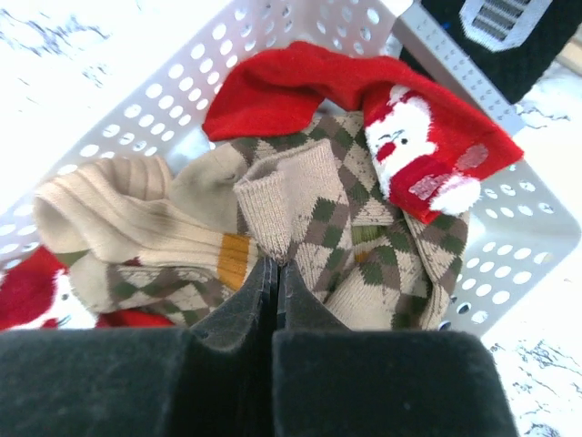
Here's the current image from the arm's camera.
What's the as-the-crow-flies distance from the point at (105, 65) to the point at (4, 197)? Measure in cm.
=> 13 centimeters
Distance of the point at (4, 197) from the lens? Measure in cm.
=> 16 centimeters
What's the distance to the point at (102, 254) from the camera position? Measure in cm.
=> 19 centimeters
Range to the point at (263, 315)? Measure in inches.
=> 3 inches
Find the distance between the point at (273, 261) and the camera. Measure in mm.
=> 135 millimeters
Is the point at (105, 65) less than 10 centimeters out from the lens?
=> Nope
